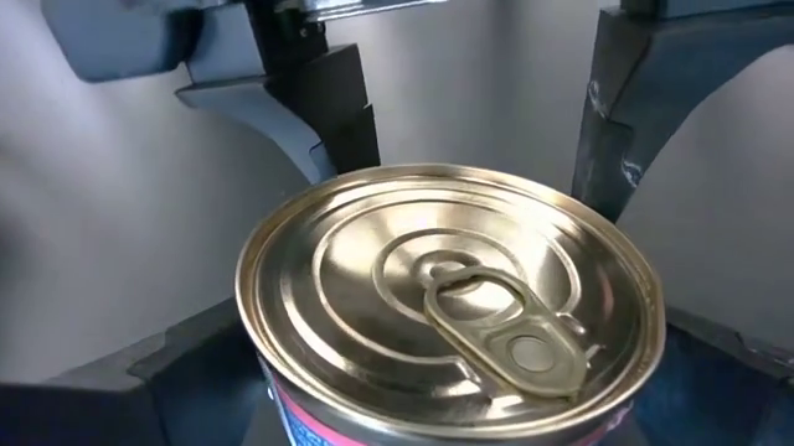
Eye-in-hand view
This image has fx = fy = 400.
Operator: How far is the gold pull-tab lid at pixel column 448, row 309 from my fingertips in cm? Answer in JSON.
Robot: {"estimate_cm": 3.0}
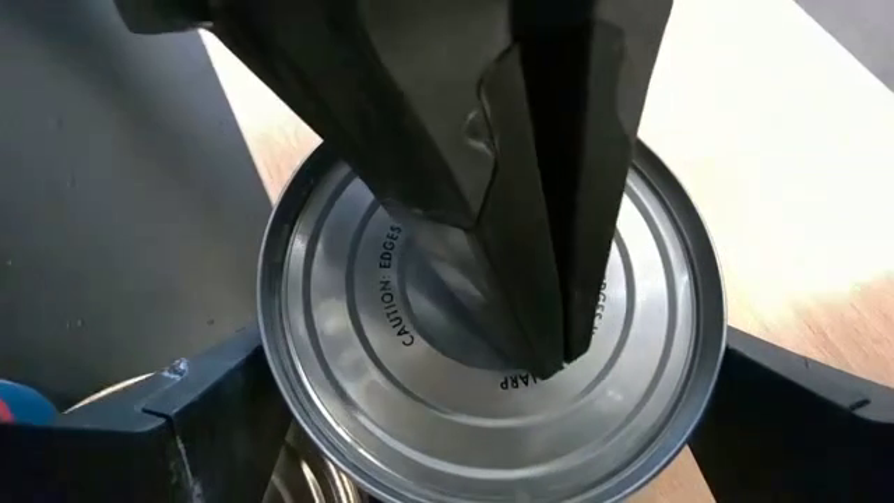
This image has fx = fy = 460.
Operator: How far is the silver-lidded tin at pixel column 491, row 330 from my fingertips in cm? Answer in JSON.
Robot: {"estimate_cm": 3.5}
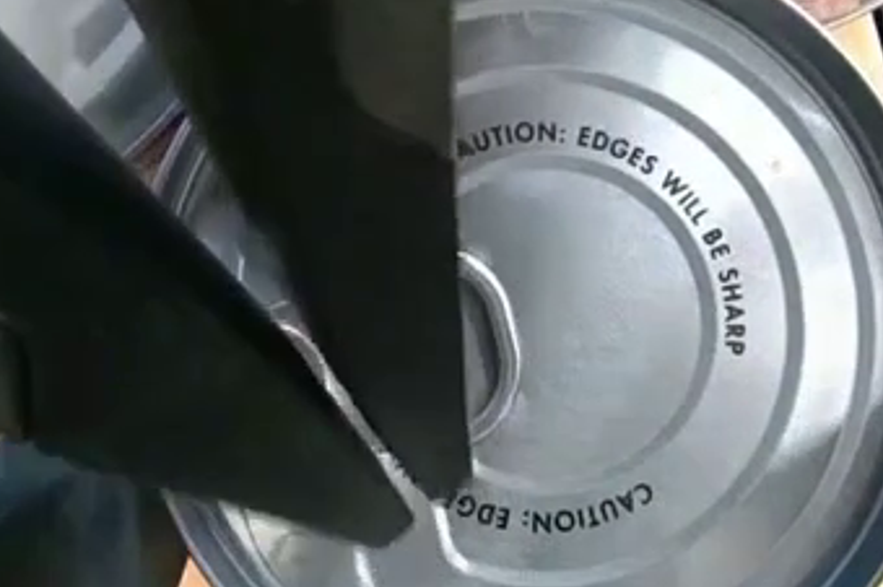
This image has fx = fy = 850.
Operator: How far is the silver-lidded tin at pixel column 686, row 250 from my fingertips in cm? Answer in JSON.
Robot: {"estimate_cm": 3.0}
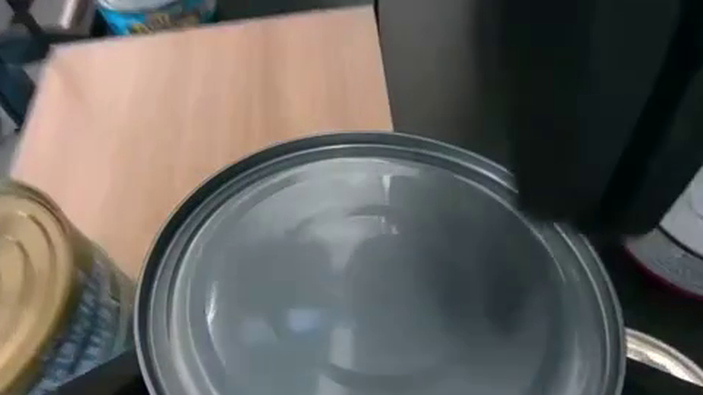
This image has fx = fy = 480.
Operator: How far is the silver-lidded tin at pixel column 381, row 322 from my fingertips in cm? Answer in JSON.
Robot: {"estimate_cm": 2.5}
